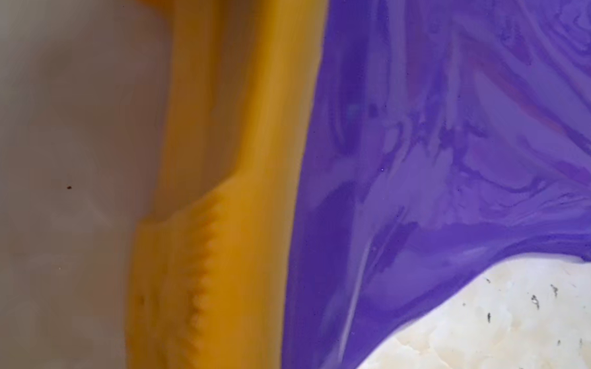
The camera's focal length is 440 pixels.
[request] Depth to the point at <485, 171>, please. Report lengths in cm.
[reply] about 19 cm
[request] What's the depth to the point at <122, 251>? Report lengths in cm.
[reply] about 12 cm
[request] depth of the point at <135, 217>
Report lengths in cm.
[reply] about 13 cm
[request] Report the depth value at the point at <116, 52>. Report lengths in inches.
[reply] about 5 in
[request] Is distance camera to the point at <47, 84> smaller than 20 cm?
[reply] yes
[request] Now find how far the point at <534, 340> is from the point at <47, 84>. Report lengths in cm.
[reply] about 23 cm
